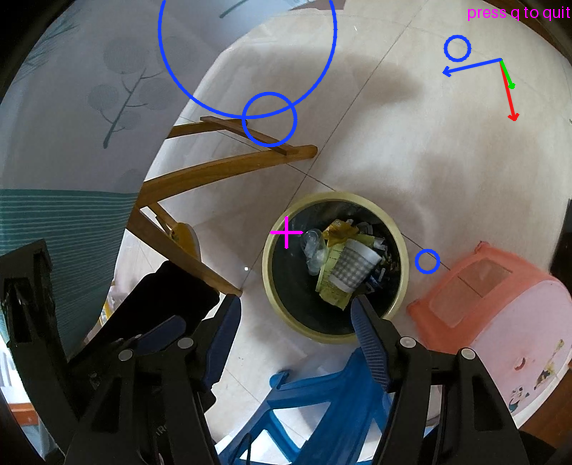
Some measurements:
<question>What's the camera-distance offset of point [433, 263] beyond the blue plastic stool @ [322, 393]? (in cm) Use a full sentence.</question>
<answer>The front-to-back separation from the blue plastic stool @ [322, 393] back to point [433, 263] is 8.5 cm.</answer>
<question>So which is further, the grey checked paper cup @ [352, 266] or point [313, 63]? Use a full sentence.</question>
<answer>Of the grey checked paper cup @ [352, 266] and point [313, 63], the more distant from the viewpoint is point [313, 63].</answer>
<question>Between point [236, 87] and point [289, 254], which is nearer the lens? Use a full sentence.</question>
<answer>Comparing point [289, 254] and point [236, 87], the smaller distance from the camera belongs to point [289, 254].</answer>
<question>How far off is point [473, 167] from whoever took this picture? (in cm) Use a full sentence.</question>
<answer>The scene depth at point [473, 167] is 43.3 cm.</answer>
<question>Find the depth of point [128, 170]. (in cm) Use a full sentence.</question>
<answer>The camera is separated from point [128, 170] by 14.4 cm.</answer>
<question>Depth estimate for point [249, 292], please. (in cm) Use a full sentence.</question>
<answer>Point [249, 292] lies at roughly 76.9 cm from the camera.</answer>
